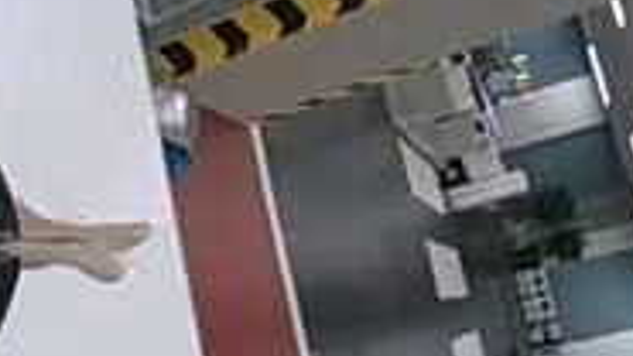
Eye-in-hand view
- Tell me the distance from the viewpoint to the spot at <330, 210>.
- approximately 4.2 m
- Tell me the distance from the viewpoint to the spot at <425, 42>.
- approximately 2.6 m
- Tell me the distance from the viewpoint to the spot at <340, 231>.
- approximately 4.3 m
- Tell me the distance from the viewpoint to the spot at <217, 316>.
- approximately 2.7 m
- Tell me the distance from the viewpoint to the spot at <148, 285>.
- approximately 0.5 m
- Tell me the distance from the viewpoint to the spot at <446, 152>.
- approximately 8.4 m
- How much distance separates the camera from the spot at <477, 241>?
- approximately 10.2 m
